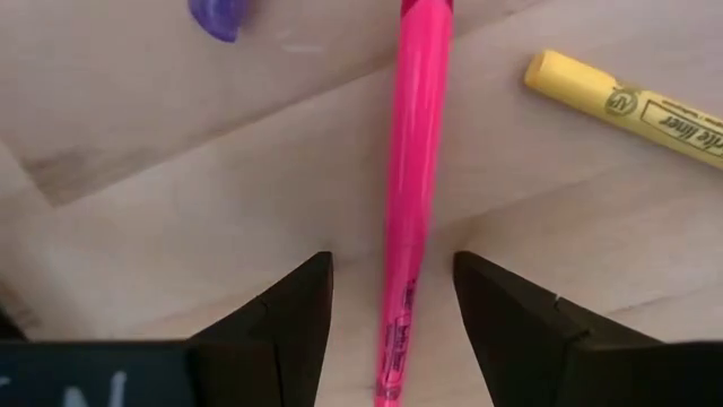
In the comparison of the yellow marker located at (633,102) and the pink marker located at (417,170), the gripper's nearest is the pink marker.
